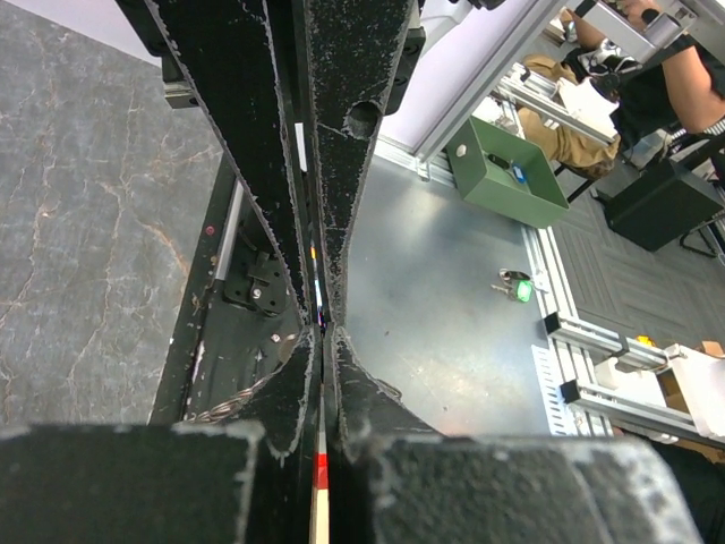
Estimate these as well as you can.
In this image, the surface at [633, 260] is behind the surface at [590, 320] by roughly 0.6 m.
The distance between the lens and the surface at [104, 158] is 0.5 m.
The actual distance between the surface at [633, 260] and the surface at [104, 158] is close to 3.1 m.
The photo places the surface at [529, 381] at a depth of 0.7 m.
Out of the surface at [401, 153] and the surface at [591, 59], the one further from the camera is the surface at [591, 59].
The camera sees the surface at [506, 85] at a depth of 1.2 m.
